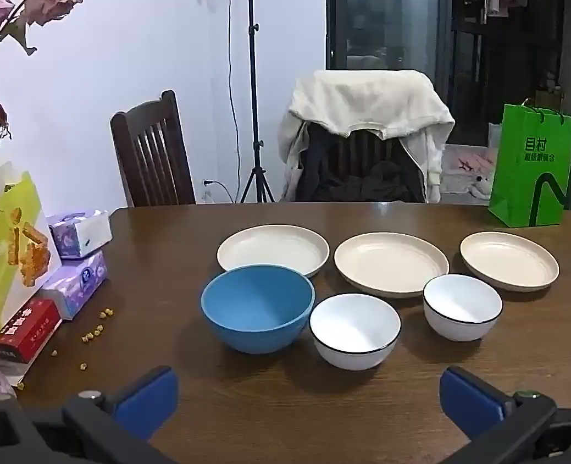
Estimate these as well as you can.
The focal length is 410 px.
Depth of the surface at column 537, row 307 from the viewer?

0.575 meters

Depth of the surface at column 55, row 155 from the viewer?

0.724 meters

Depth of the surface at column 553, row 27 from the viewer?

3.131 meters

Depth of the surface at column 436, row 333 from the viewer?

0.541 meters

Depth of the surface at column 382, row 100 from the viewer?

1.502 meters

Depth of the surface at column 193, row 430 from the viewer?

0.415 meters

